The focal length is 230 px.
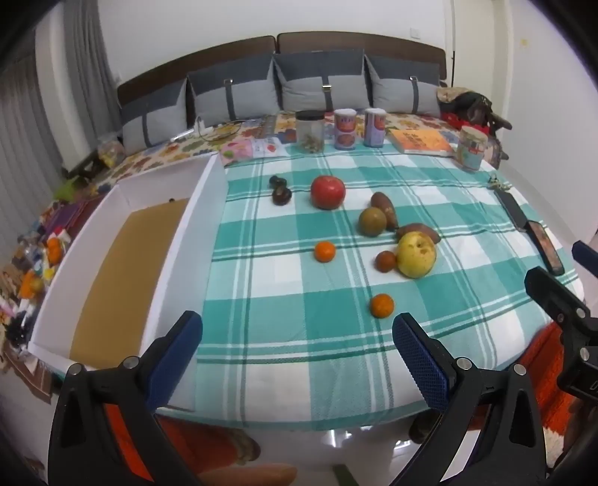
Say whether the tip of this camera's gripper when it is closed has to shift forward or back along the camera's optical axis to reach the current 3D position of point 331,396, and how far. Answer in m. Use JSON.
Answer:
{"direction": "forward", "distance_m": 0.088}

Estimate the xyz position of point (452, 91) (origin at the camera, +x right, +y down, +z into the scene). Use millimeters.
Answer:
(1059, -1061, 1020)

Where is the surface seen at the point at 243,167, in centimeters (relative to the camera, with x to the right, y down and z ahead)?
(-14.7, -22.4, 61.1)

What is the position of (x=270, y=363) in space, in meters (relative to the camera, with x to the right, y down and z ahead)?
(-0.031, 0.140, 0.253)

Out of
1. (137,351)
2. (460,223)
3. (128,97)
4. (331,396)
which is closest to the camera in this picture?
(331,396)

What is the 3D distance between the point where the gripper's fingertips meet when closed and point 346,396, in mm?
169

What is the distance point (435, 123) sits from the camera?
1104 mm

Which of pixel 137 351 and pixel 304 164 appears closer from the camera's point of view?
pixel 137 351

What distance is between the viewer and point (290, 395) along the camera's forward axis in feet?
0.736

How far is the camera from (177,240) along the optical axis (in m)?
0.273

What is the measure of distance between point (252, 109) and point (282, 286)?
1271 mm

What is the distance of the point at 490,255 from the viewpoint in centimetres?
31.9

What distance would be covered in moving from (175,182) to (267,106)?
3.308ft

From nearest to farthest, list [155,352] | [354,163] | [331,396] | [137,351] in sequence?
[155,352] < [331,396] < [137,351] < [354,163]

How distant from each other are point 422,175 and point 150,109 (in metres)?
1.605

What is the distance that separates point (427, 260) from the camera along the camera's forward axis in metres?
0.284

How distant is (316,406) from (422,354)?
0.194 meters

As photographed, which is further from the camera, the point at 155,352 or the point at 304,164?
the point at 304,164

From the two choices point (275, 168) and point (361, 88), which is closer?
point (275, 168)

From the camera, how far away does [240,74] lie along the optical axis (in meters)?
1.078

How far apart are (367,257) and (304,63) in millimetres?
1324

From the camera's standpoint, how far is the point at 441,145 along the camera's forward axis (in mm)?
597

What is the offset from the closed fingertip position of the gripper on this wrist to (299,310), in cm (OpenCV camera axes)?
(0.5, 4.9, 17.1)

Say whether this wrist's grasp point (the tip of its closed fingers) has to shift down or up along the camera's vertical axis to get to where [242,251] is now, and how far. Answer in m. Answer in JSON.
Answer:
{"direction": "up", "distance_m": 0.029}

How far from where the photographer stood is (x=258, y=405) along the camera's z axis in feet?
0.714

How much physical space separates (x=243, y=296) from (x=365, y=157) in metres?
0.498

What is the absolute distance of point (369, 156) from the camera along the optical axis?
0.595m
